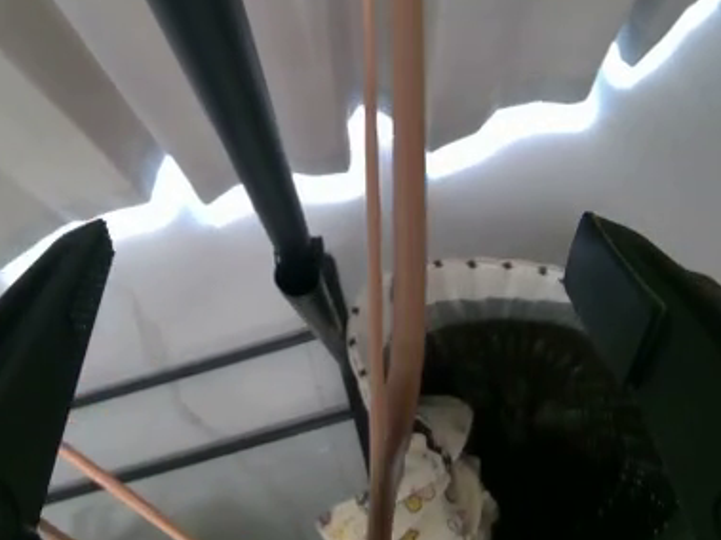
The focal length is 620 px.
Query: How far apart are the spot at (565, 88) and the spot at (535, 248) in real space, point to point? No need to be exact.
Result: 27cm.
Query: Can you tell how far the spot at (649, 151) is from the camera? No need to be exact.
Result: 116cm.
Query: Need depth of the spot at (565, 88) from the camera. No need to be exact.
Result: 105cm.
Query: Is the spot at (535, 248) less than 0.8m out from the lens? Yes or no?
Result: No.
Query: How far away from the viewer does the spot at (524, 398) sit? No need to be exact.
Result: 101cm.
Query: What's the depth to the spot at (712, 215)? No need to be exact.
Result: 115cm.
